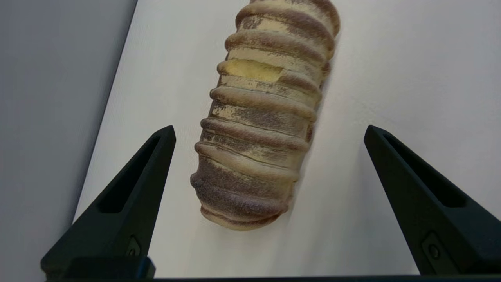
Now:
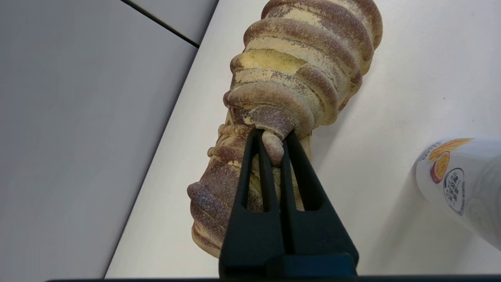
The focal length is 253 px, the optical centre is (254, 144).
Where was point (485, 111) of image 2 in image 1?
out of view
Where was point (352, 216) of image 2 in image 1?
out of view
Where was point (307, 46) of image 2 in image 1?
moved
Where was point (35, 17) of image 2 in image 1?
out of view
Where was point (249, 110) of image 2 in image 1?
moved
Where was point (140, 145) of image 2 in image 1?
out of view
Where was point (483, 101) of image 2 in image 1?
out of view
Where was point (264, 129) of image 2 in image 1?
moved
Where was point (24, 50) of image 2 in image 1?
out of view
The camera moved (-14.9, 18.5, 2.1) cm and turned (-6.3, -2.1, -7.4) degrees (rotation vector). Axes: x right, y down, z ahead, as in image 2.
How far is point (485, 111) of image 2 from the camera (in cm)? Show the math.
Match in image 1: out of view, so can't triangulate
Depth ≈ 16.8 cm
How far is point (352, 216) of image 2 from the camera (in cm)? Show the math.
Match in image 1: out of view, so can't triangulate
Depth ≈ 19.7 cm
